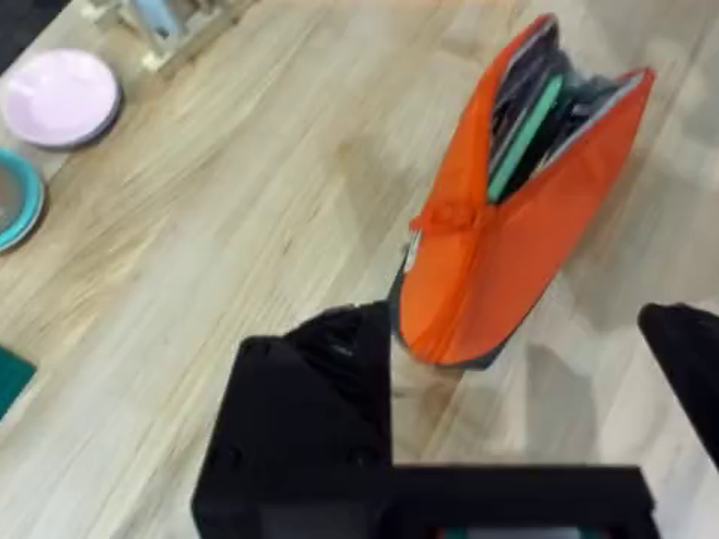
Work out how far the spot at <581, 285> is from the spot at <390, 202>. Give it in centimeters. Use a full sentence.
Measured in 3D, the distance from the spot at <581, 285> to the spot at <390, 202> is 14.4 centimeters.
Estimate the true distance between the spot at <267, 249> and the spot at <331, 403>. Give it in centimeters. Use a full sentence.
The straight-line distance between the spot at <267, 249> and the spot at <331, 403> is 25.6 centimeters.
Distance of the spot at <3, 316> relative to the spot at <572, 328> (centimeters)? Use a full sentence.
Taking depth into account, the spot at <572, 328> and the spot at <3, 316> are 37.6 centimeters apart.
Need the farther of the spot at <581, 285> and the spot at <331, 403> from the camera. Use a full sentence.
Of the spot at <581, 285> and the spot at <331, 403>, the one farther from the camera is the spot at <581, 285>.
In terms of distance from the camera, by what margin does the spot at <390, 202> exceed the spot at <502, 306> (centimeters)? Use a full sentence.
From the viewpoint, the spot at <390, 202> is farther than the spot at <502, 306> by approximately 8.3 centimeters.
How far into the scene is the spot at <572, 328>, counting from the camera (centimeters)? Use a full sentence.
The spot at <572, 328> has a depth from the camera of 35.6 centimeters.
Is the spot at <267, 249> more distant from the camera than 20 centimeters? True or false?
true
